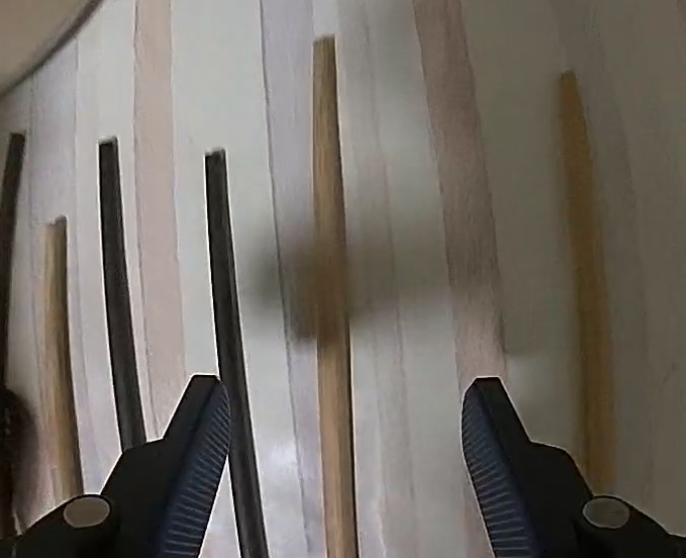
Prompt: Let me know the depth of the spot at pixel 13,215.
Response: 6.6 inches

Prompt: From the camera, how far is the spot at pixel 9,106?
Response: 6.7 inches

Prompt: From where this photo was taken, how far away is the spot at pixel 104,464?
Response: 6.4 inches

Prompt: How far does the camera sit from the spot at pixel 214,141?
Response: 6.4 inches

